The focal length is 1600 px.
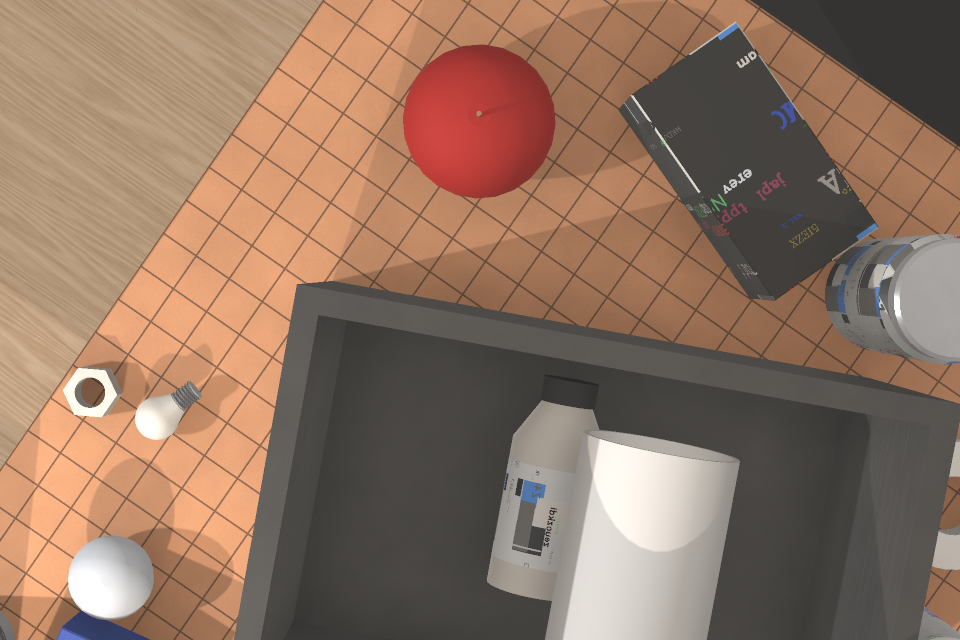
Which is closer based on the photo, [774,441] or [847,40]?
[774,441]

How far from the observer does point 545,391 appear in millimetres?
844

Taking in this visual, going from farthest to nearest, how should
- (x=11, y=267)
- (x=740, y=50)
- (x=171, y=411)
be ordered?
(x=11, y=267), (x=171, y=411), (x=740, y=50)

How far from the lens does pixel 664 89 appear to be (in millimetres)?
799

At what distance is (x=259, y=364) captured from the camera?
0.879 meters

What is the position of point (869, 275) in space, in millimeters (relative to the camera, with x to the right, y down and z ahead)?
(190, -22, 780)

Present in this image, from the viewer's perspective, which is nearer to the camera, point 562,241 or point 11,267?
point 562,241

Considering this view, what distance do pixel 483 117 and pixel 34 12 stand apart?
942 millimetres

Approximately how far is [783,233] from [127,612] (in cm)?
39.6

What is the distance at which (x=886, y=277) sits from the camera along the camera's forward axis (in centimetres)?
75.2

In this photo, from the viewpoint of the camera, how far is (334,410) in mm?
877

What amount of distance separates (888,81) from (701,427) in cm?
58.5

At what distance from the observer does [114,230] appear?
1611mm

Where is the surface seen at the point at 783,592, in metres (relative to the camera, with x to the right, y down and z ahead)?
(0.167, 0.150, 0.880)

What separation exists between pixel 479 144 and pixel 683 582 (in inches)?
9.39

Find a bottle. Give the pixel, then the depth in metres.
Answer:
[541, 488], 0.828 metres

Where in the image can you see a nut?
[77,398]

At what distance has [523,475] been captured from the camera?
83.4 cm

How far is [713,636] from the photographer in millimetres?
881
